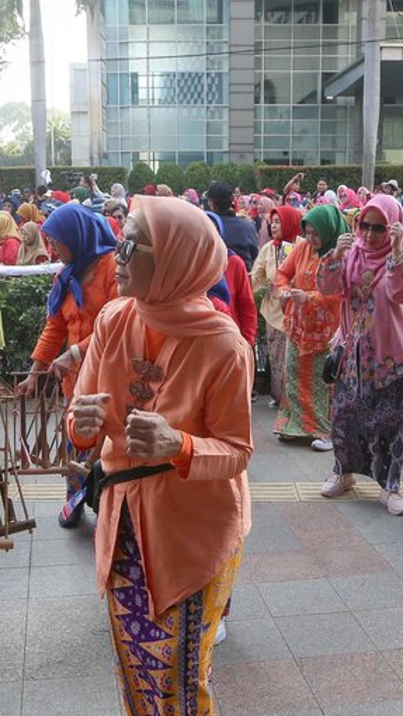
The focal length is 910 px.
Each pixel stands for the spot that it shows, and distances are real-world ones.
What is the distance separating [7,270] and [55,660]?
5.71 m

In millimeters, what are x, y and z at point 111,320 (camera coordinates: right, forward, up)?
(-246, 2475, 101)

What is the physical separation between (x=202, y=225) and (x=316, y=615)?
235cm

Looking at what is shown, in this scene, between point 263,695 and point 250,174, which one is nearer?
point 263,695

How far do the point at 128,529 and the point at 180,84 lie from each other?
3252cm

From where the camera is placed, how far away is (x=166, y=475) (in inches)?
92.2

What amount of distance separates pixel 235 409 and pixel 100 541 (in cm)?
56

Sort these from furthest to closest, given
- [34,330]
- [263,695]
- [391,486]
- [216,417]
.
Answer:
[34,330], [391,486], [263,695], [216,417]

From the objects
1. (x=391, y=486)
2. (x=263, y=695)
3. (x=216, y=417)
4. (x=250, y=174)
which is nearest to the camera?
(x=216, y=417)

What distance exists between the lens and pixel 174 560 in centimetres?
235

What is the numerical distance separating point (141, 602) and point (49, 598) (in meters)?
1.95

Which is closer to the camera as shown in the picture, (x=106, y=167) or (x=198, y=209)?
(x=198, y=209)

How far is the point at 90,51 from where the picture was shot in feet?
107

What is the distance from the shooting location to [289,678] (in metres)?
3.52

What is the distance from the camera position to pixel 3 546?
2882 mm

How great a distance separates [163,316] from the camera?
2305 millimetres

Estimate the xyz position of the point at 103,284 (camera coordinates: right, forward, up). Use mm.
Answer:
(-508, 4683, 381)

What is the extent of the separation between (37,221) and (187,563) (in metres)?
10.2

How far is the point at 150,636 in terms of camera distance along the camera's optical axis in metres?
2.42

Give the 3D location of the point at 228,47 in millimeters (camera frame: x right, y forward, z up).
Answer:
(937, 32333, 11023)

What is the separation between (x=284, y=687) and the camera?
3.46 metres

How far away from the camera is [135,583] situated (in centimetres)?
243
